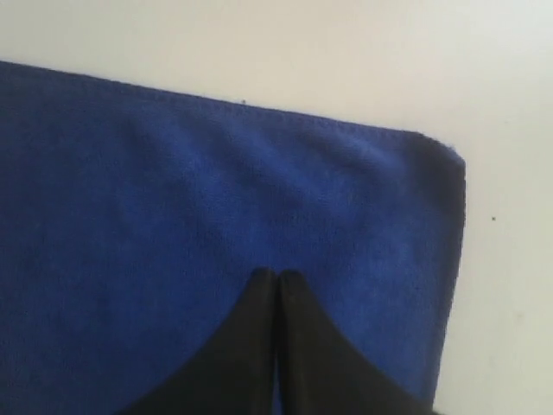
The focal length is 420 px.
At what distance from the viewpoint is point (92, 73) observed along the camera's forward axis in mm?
187

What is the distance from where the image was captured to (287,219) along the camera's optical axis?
7.67 inches

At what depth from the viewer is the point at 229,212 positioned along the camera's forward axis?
192 millimetres

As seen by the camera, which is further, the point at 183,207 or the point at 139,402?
the point at 183,207

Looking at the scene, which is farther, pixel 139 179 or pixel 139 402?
pixel 139 179

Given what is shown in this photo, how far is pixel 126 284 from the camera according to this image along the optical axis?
0.187 meters

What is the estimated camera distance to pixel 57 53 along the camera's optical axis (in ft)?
0.609

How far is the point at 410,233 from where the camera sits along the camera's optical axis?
0.200 m

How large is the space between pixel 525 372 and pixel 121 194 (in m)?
0.208

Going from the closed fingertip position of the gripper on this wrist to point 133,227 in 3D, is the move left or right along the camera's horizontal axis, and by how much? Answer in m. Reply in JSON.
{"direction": "left", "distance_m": 0.062}

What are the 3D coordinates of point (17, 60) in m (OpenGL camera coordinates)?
(-0.110, 0.056, -0.184)

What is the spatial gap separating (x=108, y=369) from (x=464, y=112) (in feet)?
0.655

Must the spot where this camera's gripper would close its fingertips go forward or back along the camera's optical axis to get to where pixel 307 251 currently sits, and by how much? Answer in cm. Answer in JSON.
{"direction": "forward", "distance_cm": 7.5}

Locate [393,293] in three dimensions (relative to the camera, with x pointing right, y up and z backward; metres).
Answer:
(0.055, -0.048, -0.198)

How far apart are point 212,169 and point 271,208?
0.032m

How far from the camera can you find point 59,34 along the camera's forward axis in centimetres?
18.6

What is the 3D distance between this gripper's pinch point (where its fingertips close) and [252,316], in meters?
0.032

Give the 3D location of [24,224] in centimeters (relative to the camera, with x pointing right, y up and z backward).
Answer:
(-10.7, -1.5, -18.3)

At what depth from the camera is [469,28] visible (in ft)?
0.675

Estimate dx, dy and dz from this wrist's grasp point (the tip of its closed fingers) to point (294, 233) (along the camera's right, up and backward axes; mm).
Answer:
(9, 12, -75)

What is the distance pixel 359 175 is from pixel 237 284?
0.248ft

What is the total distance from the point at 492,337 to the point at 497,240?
0.152ft

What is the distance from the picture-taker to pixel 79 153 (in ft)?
0.610

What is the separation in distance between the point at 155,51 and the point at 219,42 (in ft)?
0.093

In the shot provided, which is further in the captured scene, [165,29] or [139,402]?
[165,29]
